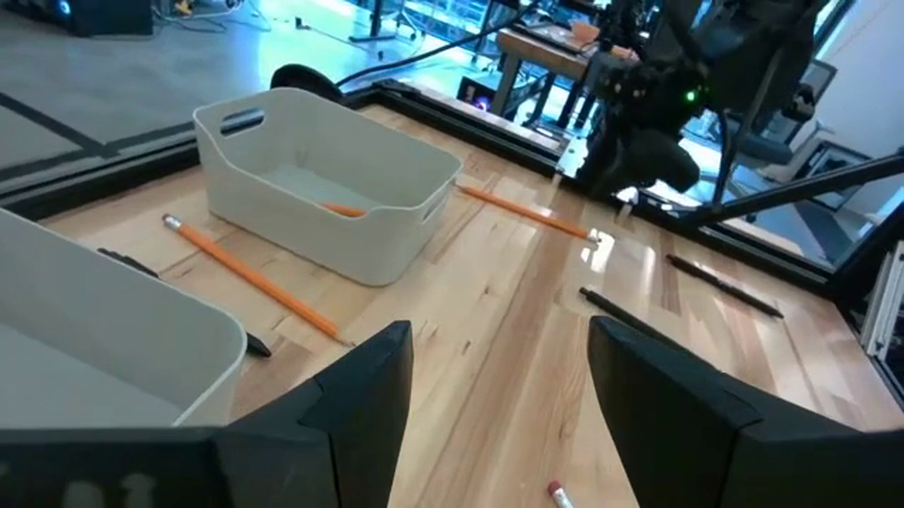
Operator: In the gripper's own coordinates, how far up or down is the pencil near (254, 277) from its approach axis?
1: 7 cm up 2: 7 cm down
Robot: 2
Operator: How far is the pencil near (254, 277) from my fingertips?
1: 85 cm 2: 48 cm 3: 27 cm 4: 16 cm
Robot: 3
